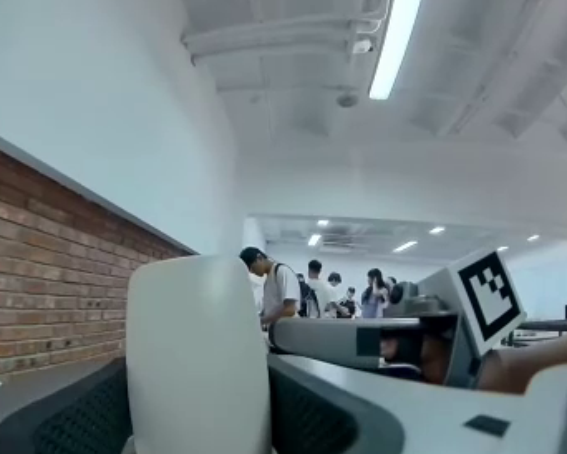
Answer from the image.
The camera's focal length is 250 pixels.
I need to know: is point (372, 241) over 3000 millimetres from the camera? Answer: Yes
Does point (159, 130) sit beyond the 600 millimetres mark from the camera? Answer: Yes
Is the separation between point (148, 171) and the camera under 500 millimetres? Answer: No
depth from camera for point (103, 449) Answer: About 49 millimetres
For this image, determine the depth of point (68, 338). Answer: About 724 millimetres
